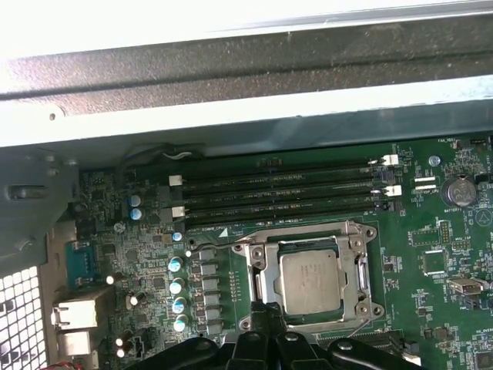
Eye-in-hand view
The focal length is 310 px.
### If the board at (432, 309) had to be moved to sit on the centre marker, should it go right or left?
left

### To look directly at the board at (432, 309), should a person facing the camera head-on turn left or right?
left

